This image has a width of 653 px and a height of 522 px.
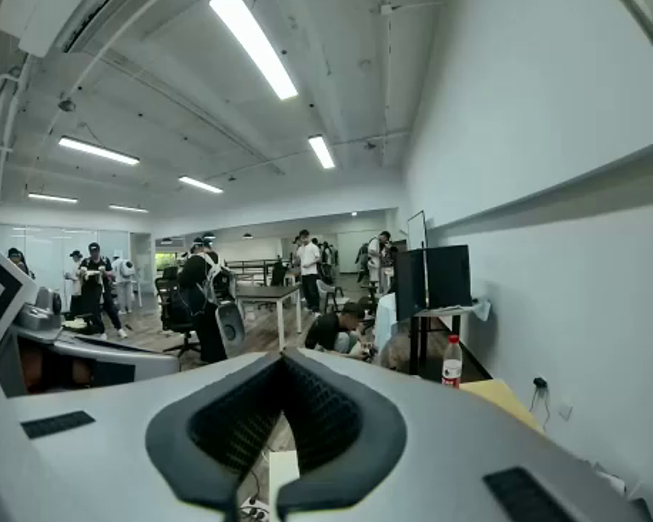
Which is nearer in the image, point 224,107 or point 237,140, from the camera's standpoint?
point 224,107

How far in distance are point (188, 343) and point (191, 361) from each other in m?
0.274

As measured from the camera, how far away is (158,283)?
230.2cm

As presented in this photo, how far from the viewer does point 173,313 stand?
2237 mm

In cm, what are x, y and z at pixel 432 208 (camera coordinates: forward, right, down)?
(285.6, 148.0, -68.7)

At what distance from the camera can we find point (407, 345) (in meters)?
2.690

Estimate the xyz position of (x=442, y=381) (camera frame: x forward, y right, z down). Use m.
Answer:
(0.692, 0.417, 0.421)

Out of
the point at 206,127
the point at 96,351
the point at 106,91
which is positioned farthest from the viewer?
the point at 206,127

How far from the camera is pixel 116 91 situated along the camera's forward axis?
1.477 m

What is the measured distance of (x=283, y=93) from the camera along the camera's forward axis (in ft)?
5.609

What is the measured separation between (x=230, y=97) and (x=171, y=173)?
3.221 meters

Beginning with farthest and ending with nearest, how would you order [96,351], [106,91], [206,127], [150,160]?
[150,160], [206,127], [106,91], [96,351]

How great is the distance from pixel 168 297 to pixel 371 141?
385.1cm

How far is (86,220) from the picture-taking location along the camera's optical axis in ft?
11.744

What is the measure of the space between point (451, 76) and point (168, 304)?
381.9 cm

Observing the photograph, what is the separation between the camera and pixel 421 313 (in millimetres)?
1624

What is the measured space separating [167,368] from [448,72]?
2.451 metres

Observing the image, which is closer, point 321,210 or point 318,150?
point 318,150

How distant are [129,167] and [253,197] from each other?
3.236m

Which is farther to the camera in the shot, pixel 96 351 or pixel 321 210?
pixel 321 210

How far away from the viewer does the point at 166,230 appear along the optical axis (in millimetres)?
5221

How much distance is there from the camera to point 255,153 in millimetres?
3839

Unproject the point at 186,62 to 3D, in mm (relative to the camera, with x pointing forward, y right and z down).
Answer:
(1456, -1443, -2196)
